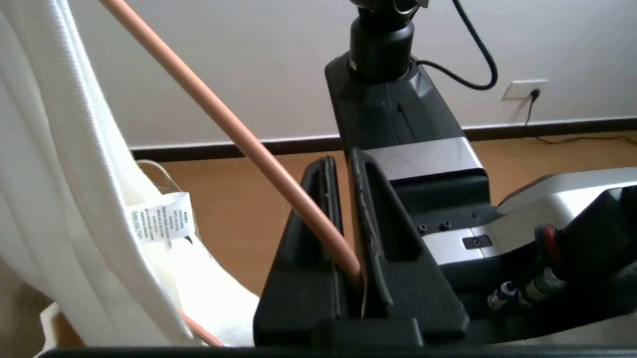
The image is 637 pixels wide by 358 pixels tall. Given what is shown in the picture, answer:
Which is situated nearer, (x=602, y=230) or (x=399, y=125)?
(x=602, y=230)

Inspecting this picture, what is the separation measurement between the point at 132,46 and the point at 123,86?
0.173 m

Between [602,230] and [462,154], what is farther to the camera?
[462,154]

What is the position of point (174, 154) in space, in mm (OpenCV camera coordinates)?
(-633, -110, 1438)

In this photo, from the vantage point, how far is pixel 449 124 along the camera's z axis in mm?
397

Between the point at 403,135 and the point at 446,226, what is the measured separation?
12.1 centimetres

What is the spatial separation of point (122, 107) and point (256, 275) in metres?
0.823

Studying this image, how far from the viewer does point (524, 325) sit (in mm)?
272

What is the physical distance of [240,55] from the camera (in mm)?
1140

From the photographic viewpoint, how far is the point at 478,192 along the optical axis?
1.162ft

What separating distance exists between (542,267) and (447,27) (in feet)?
3.653

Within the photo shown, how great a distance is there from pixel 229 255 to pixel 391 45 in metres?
1.036

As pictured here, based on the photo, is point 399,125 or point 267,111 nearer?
point 399,125

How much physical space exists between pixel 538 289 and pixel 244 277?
104.2 cm

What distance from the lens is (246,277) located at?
1.169 meters

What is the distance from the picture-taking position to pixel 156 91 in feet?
3.939

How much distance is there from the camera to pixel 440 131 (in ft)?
1.286

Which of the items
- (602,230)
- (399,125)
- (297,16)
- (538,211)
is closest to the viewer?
(602,230)

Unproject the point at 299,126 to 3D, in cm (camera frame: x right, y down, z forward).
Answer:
(-7.6, -23.1, 142.5)

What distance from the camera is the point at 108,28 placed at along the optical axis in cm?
100.9

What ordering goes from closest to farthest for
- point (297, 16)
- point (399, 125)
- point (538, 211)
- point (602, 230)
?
point (602, 230) < point (538, 211) < point (399, 125) < point (297, 16)

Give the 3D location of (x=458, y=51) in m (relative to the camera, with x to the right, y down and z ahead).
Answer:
(0.538, -0.486, 1.214)

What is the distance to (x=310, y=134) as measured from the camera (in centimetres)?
146.8
